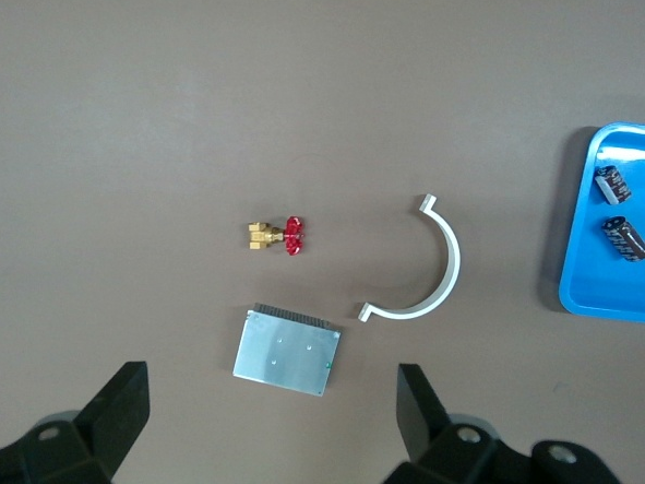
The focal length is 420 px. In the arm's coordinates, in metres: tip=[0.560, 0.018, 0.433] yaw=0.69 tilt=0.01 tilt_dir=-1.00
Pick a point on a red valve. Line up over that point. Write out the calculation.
Red valve: pixel (294, 235)
Going straight down, the gripper lands at: (292, 245)
Offset right in the image ≈ 0.003 m
Offset up in the image ≈ 0.013 m
Image right, in the arm's axes = (cos(yaw), sin(yaw)) = (cos(0.69), sin(0.69)) = (0.771, 0.637)
Image up, in the arm's axes = (-sin(yaw), cos(yaw)) = (-0.637, 0.771)
Move = offset right × image right + offset up × image up = 0.003 × (0.771, 0.637) + 0.013 × (-0.637, 0.771) = (-0.006, 0.012) m
Goal = tip + move = (0.560, 0.018) + (-0.006, 0.012) = (0.554, 0.030) m
Length of the move = √((-0.006)² + 0.012²) = 0.013 m
Lined up before moving (within 0.02 m)? 0.013 < 0.02, so yes
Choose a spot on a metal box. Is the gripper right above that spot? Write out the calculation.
Metal box: pixel (287, 347)
Going straight down, the gripper lands at: (292, 245)
Offset right in the image ≈ -0.009 m
Offset up in the image ≈ -0.144 m
Image right, in the arm's axes = (cos(yaw), sin(yaw)) = (cos(0.69), sin(0.69)) = (0.771, 0.637)
Image up, in the arm's axes = (-sin(yaw), cos(yaw)) = (-0.637, 0.771)
Move = offset right × image right + offset up × image up = -0.009 × (0.771, 0.637) + (-0.144) × (-0.637, 0.771) = (0.085, -0.117) m
Goal = tip + move = (0.560, 0.018) + (0.085, -0.117) = (0.645, -0.099) m
Length of the move = √(0.085² + (-0.117)²) = 0.145 m
Lined up (within 0.02 m)? 0.145 ≥ 0.02, so no
